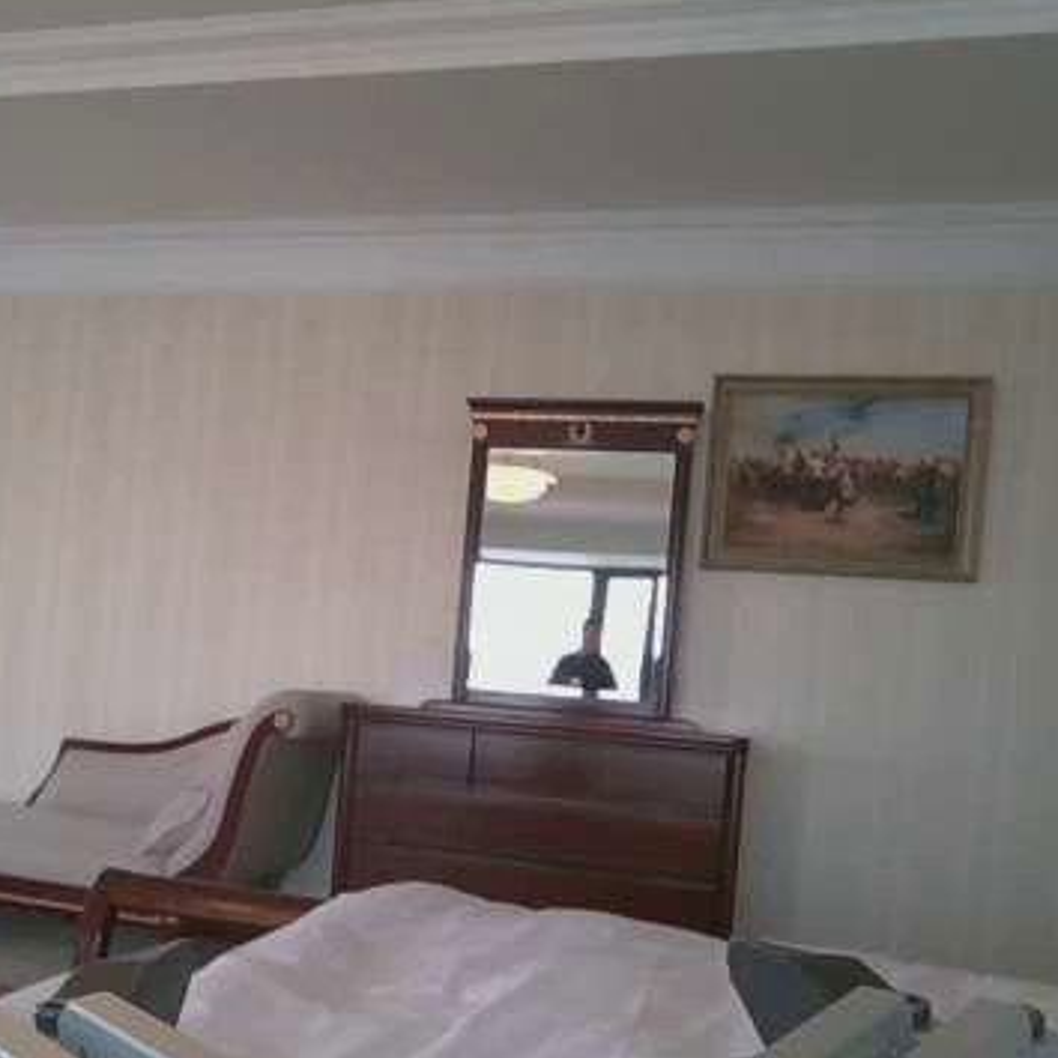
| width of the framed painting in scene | 0.76m |
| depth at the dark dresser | 3.25m |
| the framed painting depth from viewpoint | 3.48m |
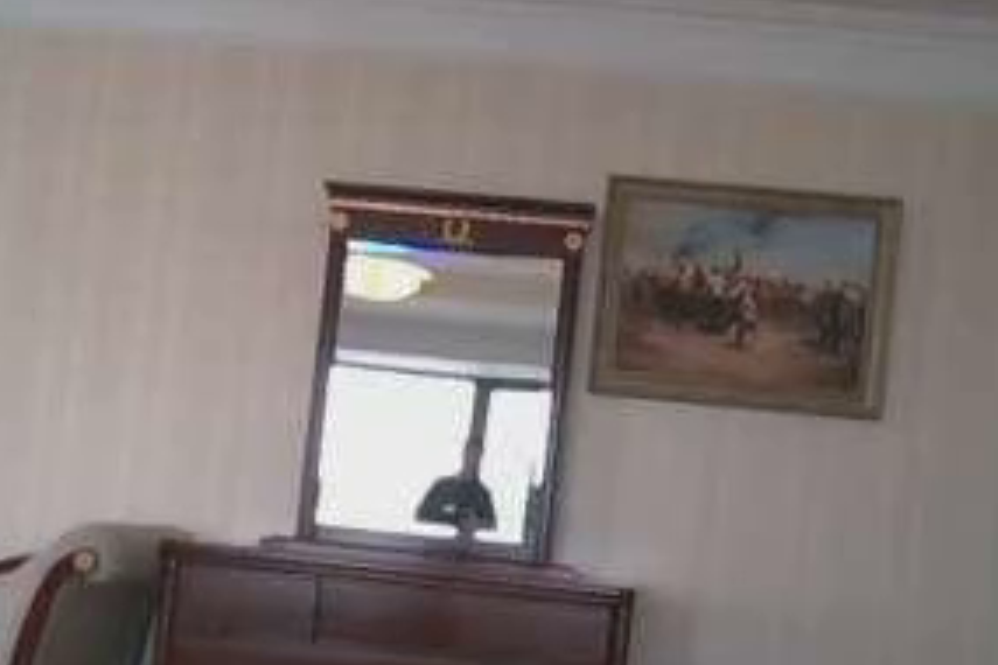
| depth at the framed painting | 3.68m |
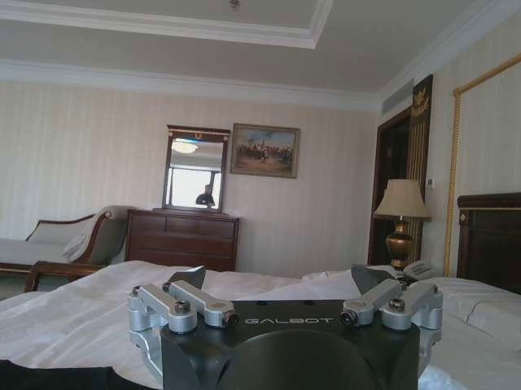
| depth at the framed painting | 3.74m |
